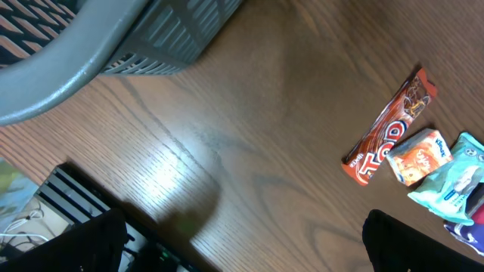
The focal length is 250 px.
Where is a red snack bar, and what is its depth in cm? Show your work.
Location: (416, 94)
Edges: (351, 176), (426, 80)
Size in pixels = √((426 - 351)² + (176 - 80)²) = 122 px
Actual size ≈ 17.1 cm
Depth = focal length · actual size / size in pixels = 250 · 17.1 / 122 = 35.0 cm
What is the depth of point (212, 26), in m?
0.262
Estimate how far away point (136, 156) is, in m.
0.373
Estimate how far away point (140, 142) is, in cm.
37.0
